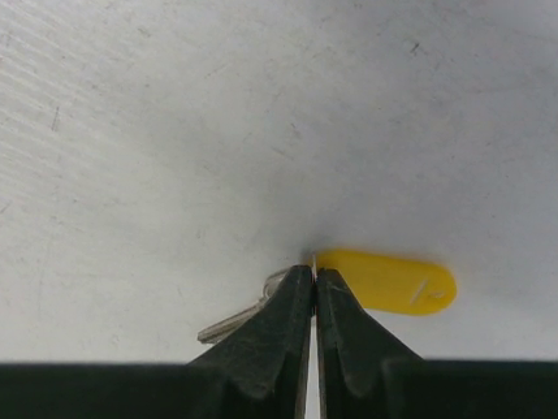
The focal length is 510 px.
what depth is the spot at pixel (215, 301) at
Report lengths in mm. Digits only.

164

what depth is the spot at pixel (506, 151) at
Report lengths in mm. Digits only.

124

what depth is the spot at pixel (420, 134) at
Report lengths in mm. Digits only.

121

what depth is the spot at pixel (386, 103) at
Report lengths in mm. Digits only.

116

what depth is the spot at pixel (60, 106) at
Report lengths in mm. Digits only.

117

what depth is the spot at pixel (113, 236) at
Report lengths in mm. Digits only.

145

